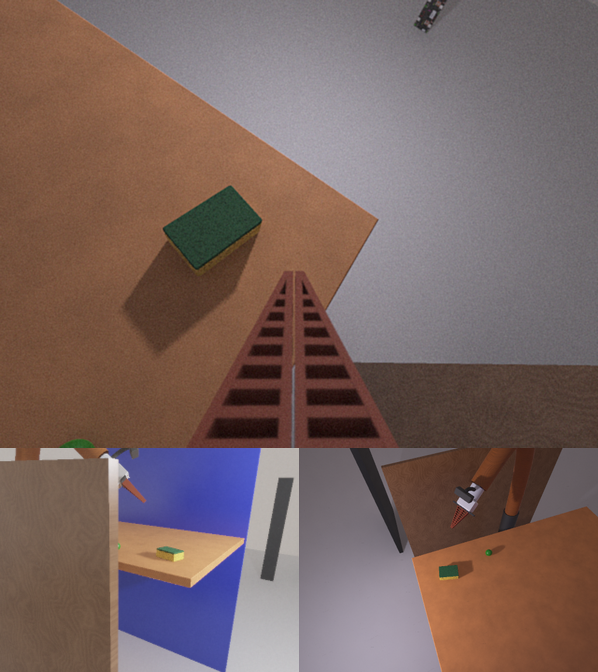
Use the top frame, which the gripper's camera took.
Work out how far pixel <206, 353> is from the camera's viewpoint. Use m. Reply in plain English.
The range from the camera to pixel <206, 353> is 0.31 m.
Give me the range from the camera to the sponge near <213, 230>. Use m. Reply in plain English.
The distance between the lens and the sponge near <213, 230> is 0.33 m.
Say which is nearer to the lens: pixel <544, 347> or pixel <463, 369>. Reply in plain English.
Pixel <544, 347> and pixel <463, 369> differ in depth, and the closer of them is pixel <463, 369>.
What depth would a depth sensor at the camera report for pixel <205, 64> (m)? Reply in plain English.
The image puts pixel <205, 64> at a depth of 1.67 m.
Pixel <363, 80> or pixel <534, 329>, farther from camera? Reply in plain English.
For pixel <363, 80> versus pixel <534, 329>, the deeper object is pixel <363, 80>.
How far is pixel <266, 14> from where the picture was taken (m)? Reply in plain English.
The depth of pixel <266, 14> is 1.95 m.
